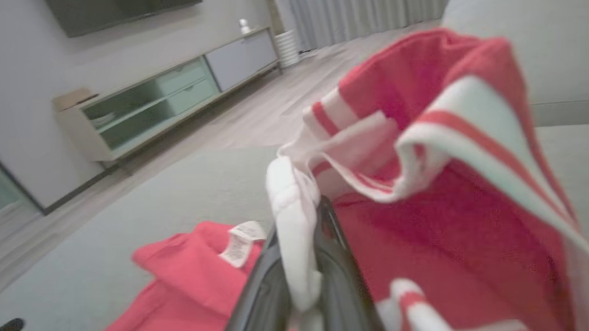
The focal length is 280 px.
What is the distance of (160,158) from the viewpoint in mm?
1953

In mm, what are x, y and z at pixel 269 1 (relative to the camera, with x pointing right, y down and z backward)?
(-274, -1786, -3106)

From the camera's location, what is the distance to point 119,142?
1.831 metres

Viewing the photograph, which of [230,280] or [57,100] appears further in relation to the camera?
[57,100]

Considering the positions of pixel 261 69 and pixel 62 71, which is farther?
pixel 261 69

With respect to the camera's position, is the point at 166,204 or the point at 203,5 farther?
the point at 203,5

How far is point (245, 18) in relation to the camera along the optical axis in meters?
2.961

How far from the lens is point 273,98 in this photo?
233.7cm

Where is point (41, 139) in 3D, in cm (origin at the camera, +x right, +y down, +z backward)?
(-152.5, -16.0, -167.3)

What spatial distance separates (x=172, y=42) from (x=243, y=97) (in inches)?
28.36

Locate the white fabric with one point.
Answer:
[294,222]

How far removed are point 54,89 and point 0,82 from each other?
0.250 metres

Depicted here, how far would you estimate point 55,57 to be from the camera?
1723 millimetres

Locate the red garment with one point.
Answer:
(448,182)

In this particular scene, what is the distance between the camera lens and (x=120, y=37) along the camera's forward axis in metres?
2.018

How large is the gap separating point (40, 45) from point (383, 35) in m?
2.992

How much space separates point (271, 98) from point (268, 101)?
7.7 cm

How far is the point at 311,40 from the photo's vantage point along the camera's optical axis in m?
3.840

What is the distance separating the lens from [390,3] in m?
3.136
